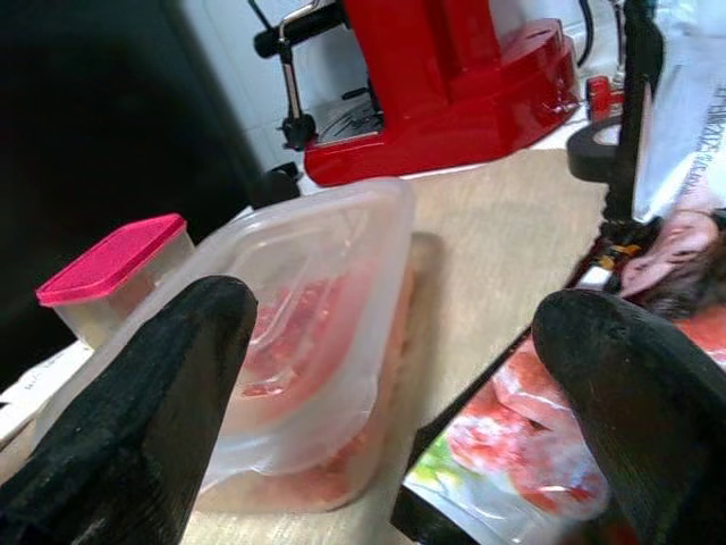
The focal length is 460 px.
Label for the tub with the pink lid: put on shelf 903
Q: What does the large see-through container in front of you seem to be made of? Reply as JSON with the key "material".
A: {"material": "plastic"}
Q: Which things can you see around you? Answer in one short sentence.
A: I can see a red machine, a large translucent container, a smaller tub with a pink lid, a printed packet and a roll of black tape.
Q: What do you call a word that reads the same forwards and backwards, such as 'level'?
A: A word that reads the same both ways is called a palindrome.
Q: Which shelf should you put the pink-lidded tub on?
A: Shelf 903
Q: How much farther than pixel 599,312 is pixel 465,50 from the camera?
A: Roughly 29.1 cm.
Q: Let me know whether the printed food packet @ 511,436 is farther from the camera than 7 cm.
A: Yep.
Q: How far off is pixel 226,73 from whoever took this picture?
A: Roughly 72.2 cm.
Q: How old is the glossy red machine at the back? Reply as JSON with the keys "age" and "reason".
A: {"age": null, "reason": "can't tell the machine's age from a photo"}
